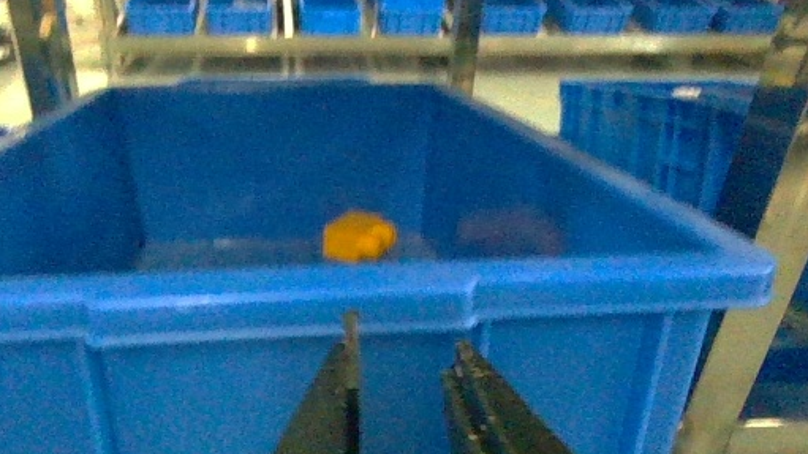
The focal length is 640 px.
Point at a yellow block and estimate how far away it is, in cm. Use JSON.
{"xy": [359, 234], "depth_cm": 63.2}
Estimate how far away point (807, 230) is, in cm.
35.4
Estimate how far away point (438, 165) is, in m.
0.64
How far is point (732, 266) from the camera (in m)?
0.23
